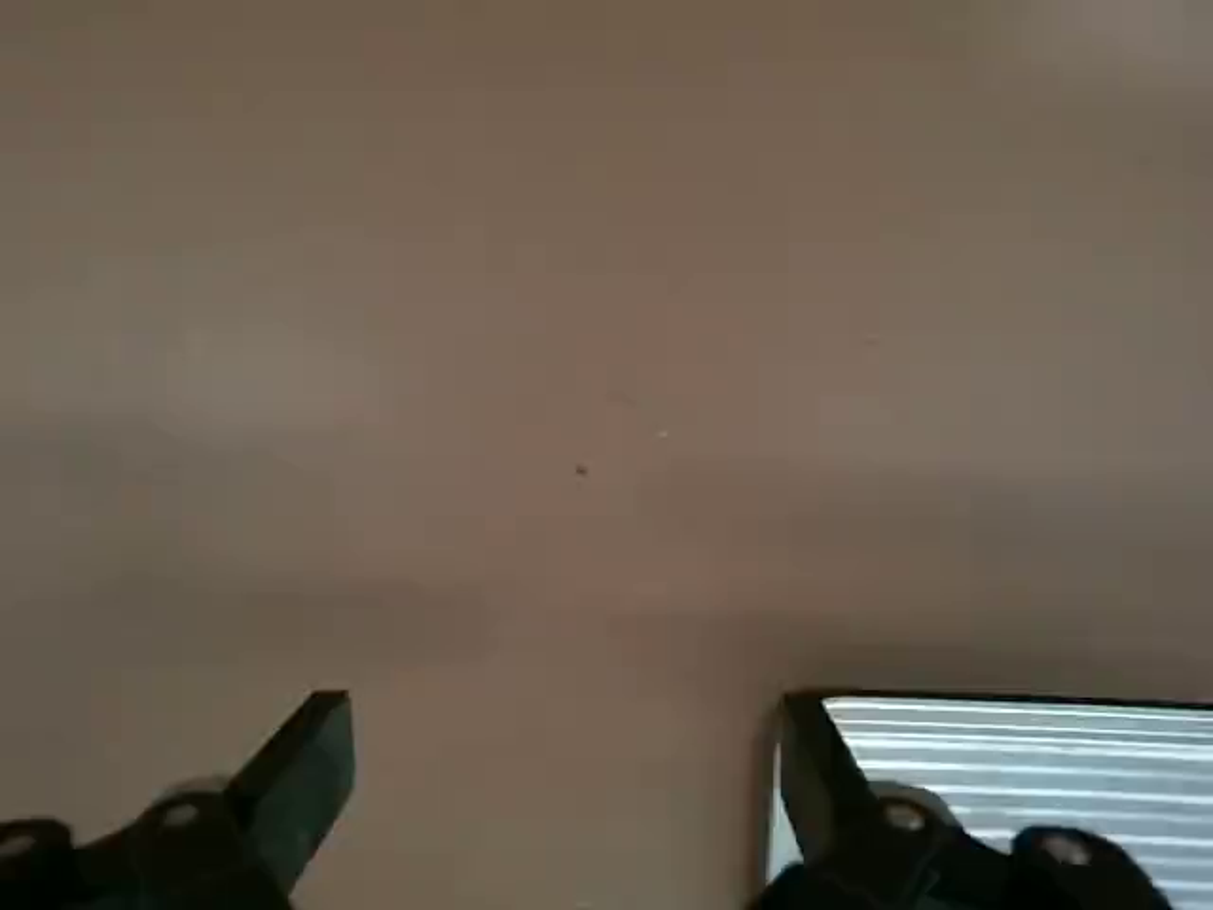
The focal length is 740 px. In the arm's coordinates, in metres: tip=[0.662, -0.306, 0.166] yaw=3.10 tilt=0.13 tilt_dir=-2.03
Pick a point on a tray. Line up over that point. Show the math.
Tray: pixel (1035, 761)
Where the gripper would land: (578, 576)
Error right in the image ≈ 0.206 m
Error up in the image ≈ -0.085 m
Image right, in the arm's axes = (cos(yaw), sin(yaw)) = (cos(3.10), sin(3.10)) = (-0.999, 0.042)
Image up, in the arm's axes = (-sin(yaw), cos(yaw)) = (-0.042, -0.999)
Move = error right · image right + error up · image up = 0.206 · (-0.999, 0.042) + (-0.085) · (-0.042, -0.999) = (-0.202, 0.094) m
Target = tip + move = (0.662, -0.306) + (-0.202, 0.094) = (0.460, -0.212) m
Length of the move = √((-0.202)² + 0.094²) = 0.223 m
Lined up before moving (within 0.02 m)? 0.223 ≥ 0.02, so no
